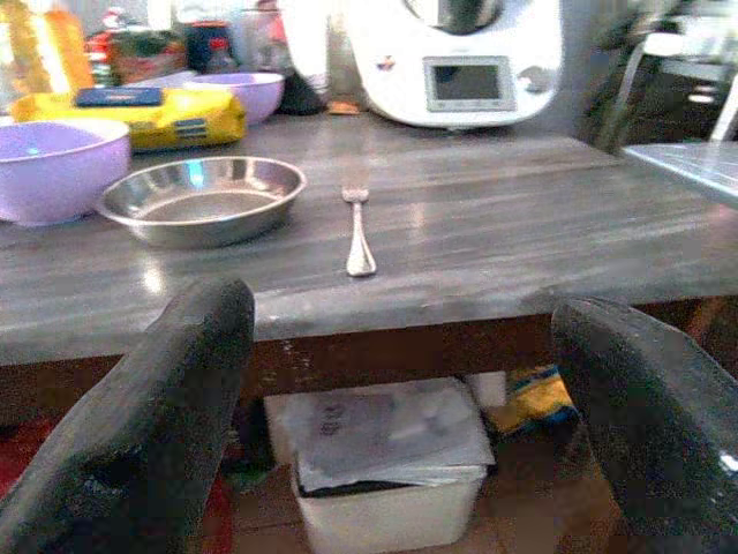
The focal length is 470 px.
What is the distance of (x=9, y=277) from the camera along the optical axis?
31.1 centimetres

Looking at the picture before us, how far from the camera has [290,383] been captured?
0.31 m

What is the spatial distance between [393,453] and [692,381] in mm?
733

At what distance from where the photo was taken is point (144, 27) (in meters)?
0.69

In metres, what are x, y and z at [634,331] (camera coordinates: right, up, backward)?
(0.044, -0.009, -0.078)

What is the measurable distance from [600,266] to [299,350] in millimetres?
209

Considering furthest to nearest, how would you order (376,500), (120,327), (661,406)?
(376,500), (120,327), (661,406)

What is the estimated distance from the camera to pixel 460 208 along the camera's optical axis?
40.7cm

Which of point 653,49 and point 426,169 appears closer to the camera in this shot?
point 426,169

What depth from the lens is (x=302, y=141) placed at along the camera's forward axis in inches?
24.21

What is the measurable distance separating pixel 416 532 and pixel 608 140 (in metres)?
0.80

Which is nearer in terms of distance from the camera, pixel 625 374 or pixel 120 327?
pixel 625 374

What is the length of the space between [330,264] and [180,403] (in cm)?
25.7

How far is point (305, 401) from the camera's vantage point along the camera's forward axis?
843mm

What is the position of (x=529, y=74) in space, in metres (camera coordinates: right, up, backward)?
(0.216, 0.276, -0.633)

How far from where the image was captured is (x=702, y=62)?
68.5 cm

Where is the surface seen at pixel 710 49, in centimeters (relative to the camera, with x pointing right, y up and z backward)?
(49.7, 33.4, -67.8)

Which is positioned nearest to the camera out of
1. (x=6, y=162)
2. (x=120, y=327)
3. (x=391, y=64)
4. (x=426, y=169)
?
(x=120, y=327)

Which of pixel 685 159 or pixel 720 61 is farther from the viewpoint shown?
pixel 720 61

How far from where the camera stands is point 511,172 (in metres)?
0.50

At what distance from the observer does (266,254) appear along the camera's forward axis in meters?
0.33

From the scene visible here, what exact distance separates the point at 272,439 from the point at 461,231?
0.74m

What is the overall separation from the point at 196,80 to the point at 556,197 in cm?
56.6
